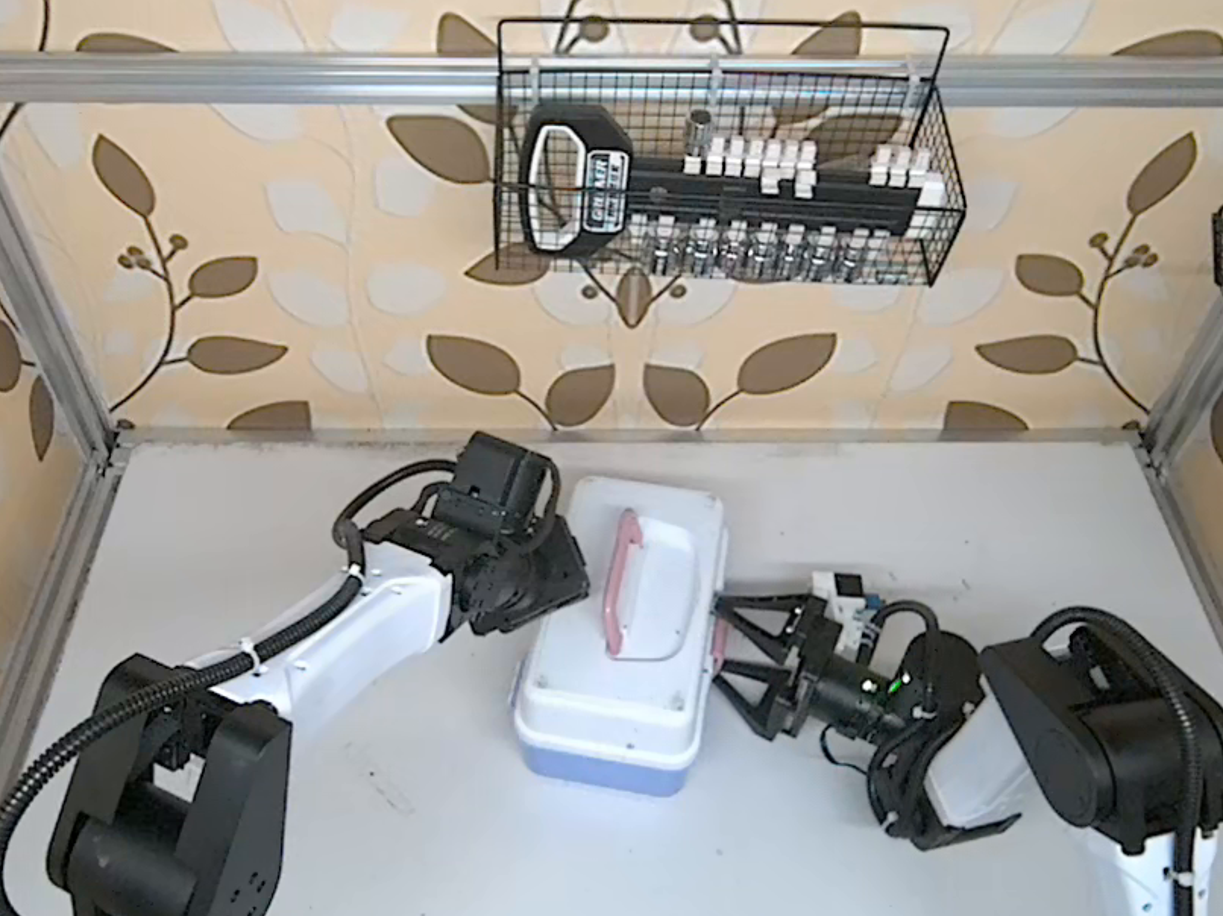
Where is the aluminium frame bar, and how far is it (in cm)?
(465, 84), 91.4 cm
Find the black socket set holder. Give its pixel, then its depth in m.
(719, 205), 0.851 m
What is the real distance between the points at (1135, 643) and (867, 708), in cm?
25.9
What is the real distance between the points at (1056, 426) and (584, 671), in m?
0.693
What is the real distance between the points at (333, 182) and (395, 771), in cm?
53.6
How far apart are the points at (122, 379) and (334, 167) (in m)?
0.372
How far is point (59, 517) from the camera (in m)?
1.224
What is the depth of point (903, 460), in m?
1.220
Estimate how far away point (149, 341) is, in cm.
117.9
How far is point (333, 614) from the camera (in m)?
0.604
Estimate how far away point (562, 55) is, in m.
0.935
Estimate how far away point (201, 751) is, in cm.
54.9
